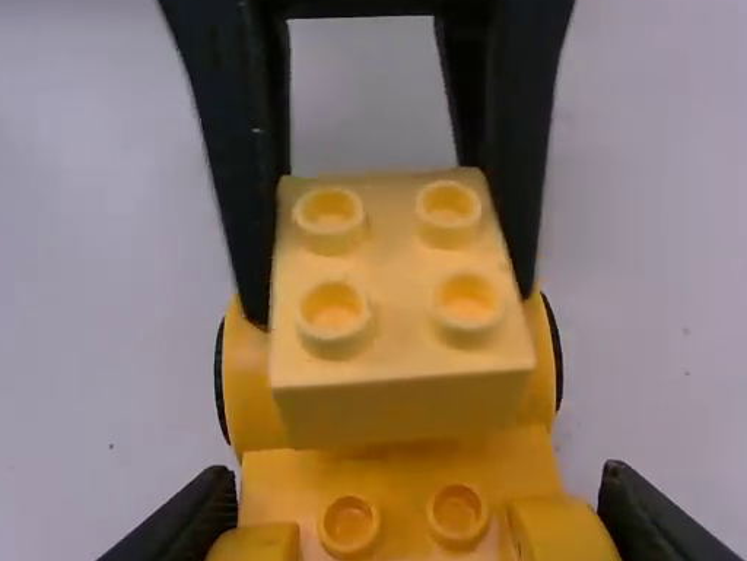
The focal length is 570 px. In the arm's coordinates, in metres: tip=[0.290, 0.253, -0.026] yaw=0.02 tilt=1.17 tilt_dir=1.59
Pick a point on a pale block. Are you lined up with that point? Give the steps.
Pale block: pixel (400, 256)
Going straight down, the gripper lands at: (417, 498)
Error right in the image ≈ -0.003 m
Error up in the image ≈ 0.021 m
Image right, in the arm's axes = (cos(yaw), sin(yaw)) = (cos(0.02), sin(0.02)) = (1.000, 0.020)
Image up, in the arm's axes = (-sin(yaw), cos(yaw)) = (-0.020, 1.000)
Move = error right × image right + error up × image up = -0.003 × (1.000, 0.020) + 0.021 × (-0.020, 1.000) = (-0.003, 0.021) m
Goal = tip + move = (0.290, 0.253) + (-0.003, 0.021) = (0.287, 0.274) m
Distance to move = √((-0.003)² + 0.021²) = 0.021 m
Lined up (within 0.02 m)? 0.021 ≥ 0.02, so no
